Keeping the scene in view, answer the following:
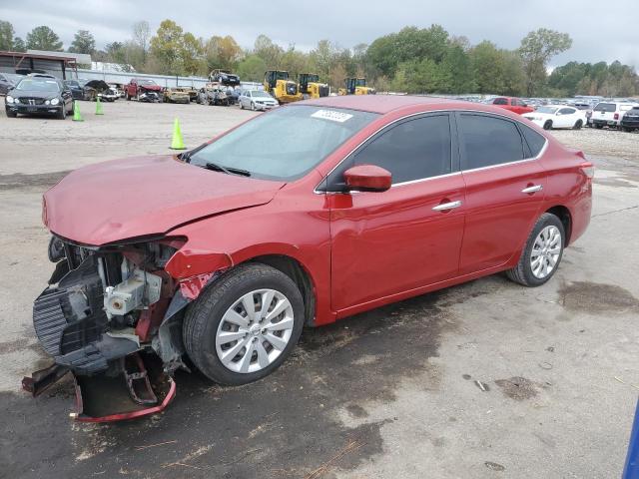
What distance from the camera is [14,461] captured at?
2525 millimetres

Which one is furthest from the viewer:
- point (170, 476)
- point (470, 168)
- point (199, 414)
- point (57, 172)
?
point (57, 172)

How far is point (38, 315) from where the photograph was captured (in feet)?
10.7

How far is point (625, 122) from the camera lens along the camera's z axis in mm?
30031

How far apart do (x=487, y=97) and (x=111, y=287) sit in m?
41.0

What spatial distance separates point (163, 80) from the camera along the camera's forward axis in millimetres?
57469

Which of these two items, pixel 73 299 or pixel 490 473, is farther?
pixel 73 299

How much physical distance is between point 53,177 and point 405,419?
823cm

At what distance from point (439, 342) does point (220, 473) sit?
6.50 ft

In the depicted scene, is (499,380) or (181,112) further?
(181,112)

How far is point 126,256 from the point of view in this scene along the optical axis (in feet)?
9.44

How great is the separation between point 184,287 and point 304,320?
91 centimetres

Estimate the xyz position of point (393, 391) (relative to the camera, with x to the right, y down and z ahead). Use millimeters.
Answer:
(457, 935, 3248)

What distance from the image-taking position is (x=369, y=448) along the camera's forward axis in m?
2.73

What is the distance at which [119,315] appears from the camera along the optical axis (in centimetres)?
291

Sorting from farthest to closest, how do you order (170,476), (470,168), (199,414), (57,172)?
(57,172), (470,168), (199,414), (170,476)

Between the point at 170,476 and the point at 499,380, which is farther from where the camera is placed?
the point at 499,380

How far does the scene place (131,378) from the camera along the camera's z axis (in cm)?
294

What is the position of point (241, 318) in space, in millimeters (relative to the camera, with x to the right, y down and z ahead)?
(-452, 458, 3049)

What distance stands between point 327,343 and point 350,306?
382 mm

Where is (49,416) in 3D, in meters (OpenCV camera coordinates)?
(-1.46, 0.96, 2.87)

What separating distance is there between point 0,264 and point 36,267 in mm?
358

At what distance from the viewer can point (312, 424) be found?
2.90 meters
